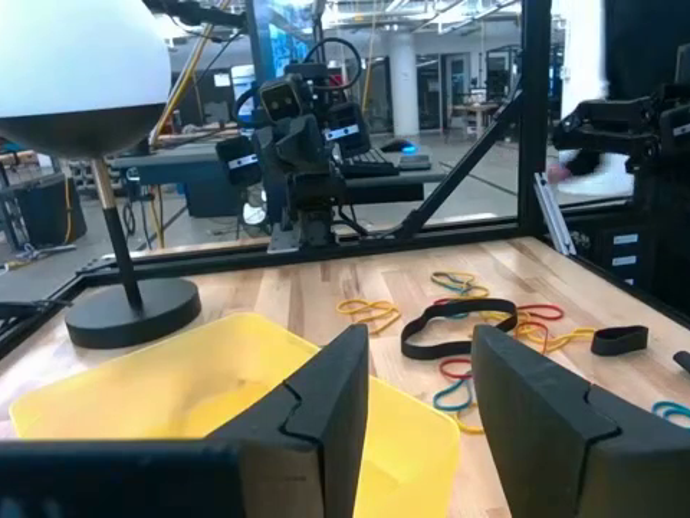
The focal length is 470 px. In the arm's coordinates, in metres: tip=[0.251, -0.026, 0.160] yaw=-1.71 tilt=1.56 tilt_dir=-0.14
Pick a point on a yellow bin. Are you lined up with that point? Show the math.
Yellow bin: pixel (220, 383)
Where the gripper would land if it went straight down: below the image
Offset right in the image ≈ -0.144 m
Offset up in the image ≈ 0.212 m
Image right, in the arm's axes = (cos(yaw), sin(yaw)) = (cos(-1.71), sin(-1.71)) = (-0.139, -0.990)
Image up, in the arm's axes = (-sin(yaw), cos(yaw)) = (0.990, -0.139)
Move = offset right × image right + offset up × image up = -0.144 × (-0.139, -0.990) + 0.212 × (0.990, -0.139) = (0.230, 0.113) m
Goal = tip + move = (0.251, -0.026) + (0.230, 0.113) = (0.481, 0.087) m
Distance to move = √(0.230² + 0.113²) = 0.256 m
Lined up (within 0.02 m)? 0.256 ≥ 0.02, so no
